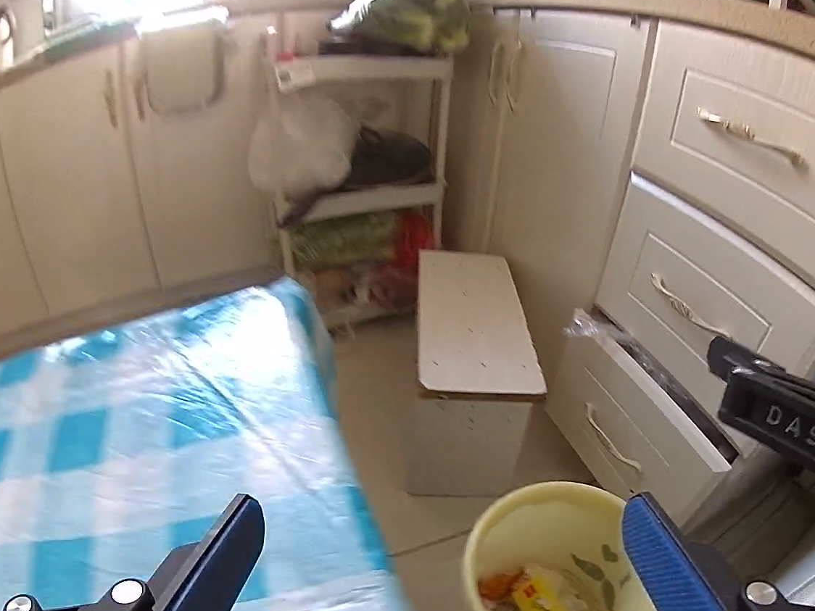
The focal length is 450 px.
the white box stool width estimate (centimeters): 17
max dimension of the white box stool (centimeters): 44
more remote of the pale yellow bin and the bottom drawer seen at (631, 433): bottom drawer
